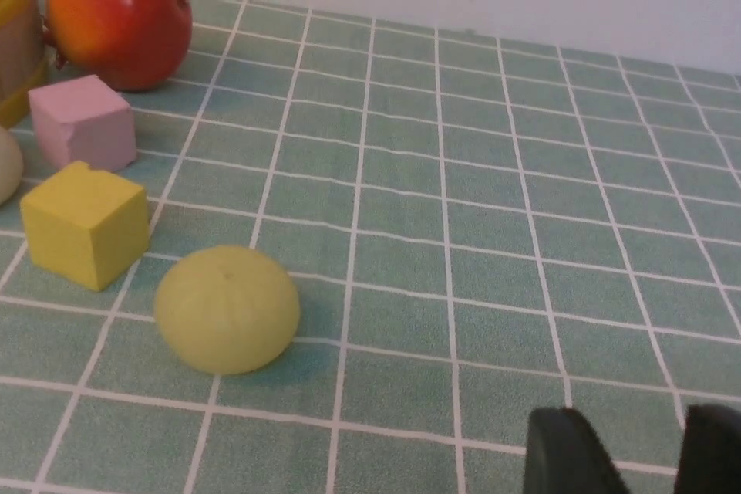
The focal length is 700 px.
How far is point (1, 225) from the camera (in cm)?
31.9
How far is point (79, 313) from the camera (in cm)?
28.9
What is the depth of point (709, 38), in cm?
54.6
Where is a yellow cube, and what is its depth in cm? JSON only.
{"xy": [84, 211], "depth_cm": 28.1}
